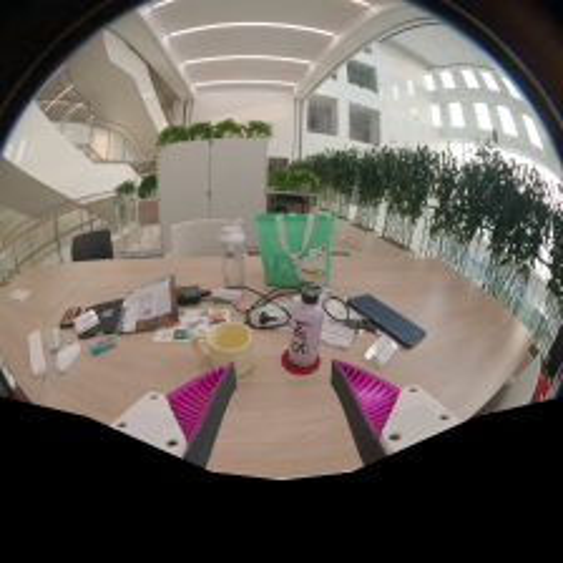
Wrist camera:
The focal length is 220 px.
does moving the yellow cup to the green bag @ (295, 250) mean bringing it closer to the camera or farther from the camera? farther
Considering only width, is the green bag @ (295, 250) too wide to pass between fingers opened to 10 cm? yes
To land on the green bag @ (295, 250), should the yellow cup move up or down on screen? up
